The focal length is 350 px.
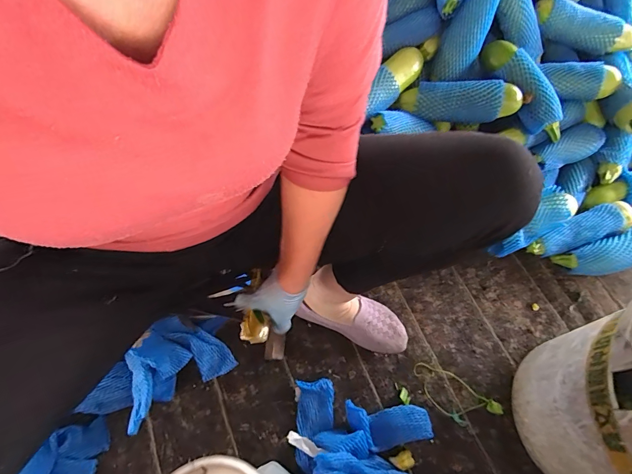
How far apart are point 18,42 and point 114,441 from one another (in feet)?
2.158

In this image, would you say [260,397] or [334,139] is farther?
[260,397]

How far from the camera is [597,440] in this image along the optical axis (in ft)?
1.285

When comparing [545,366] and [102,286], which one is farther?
[545,366]

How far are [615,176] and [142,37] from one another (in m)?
0.904

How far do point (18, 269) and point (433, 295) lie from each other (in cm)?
63.9

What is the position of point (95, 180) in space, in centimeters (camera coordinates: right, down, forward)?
(-12.8, -3.3, 21.0)

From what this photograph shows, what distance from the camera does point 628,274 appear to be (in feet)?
2.274

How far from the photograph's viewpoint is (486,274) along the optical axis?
2.340ft

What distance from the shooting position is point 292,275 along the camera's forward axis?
0.433m

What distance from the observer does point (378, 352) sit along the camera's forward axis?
0.639 meters

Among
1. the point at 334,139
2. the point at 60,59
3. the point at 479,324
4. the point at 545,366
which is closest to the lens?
the point at 60,59

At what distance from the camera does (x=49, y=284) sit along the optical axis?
351 mm

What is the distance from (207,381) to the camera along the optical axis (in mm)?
631

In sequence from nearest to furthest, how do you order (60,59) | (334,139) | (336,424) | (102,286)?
(60,59) → (334,139) → (102,286) → (336,424)

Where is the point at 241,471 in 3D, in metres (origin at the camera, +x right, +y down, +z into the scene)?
(-0.060, 0.191, 0.285)

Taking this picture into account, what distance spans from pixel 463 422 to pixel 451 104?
600 millimetres

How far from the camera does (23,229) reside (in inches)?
8.48

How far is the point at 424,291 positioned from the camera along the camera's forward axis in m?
0.708

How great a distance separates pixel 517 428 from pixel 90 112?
731 mm

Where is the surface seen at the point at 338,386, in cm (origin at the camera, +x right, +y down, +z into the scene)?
(4.2, 27.2, 63.5)

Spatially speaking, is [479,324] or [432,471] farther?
[479,324]

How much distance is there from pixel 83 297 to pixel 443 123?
2.229ft
